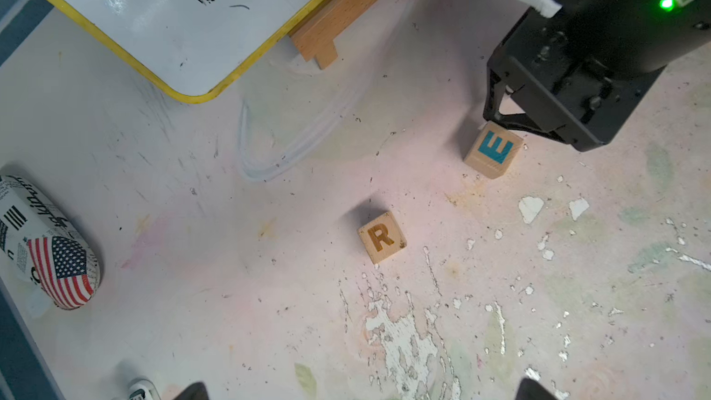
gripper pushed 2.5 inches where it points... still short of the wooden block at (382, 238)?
Yep.
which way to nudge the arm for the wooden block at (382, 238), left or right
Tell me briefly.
The wooden block at (382, 238)? right.
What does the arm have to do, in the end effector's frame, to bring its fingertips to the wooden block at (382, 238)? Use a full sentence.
The gripper should go 0.6 inches to the right, 1.7 inches down and 5.7 inches forward.
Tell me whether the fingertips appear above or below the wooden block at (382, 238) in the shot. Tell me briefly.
The fingertips appear below the wooden block at (382, 238) in the shot.
